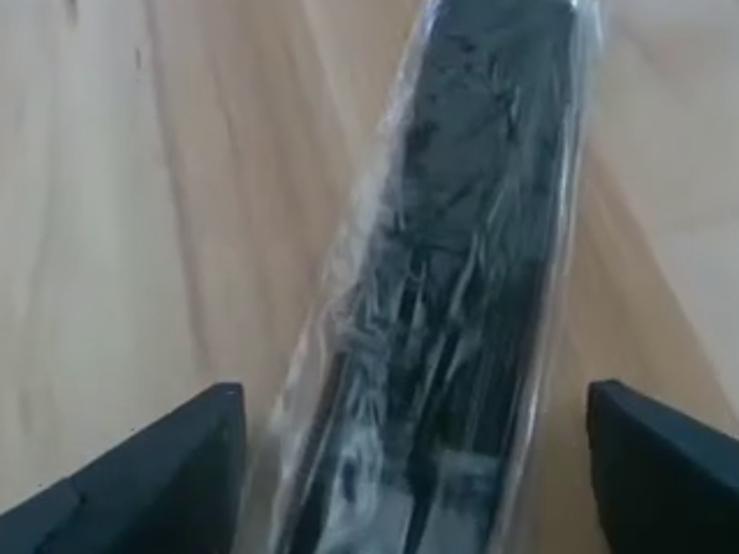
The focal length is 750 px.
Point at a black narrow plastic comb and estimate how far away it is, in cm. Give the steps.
Location: (425, 297)
Edge pixels: (319, 293), (547, 337)
Span in the image = √((547 − 319)² + (337 − 293)²) = 232 px
Physical span ≈ 3.6 cm
Distance = focal length × physical span / span in the image = 750 × 3.6 / 232 = 11.6 cm
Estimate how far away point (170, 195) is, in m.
0.132
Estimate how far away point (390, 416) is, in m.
0.107
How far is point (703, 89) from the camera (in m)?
0.139
